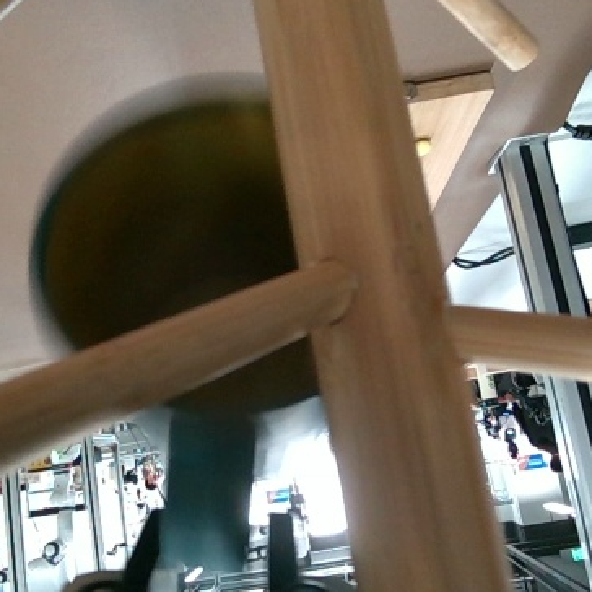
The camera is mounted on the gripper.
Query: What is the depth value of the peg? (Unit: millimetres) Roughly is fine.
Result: 75
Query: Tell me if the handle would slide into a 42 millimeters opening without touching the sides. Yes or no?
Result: yes
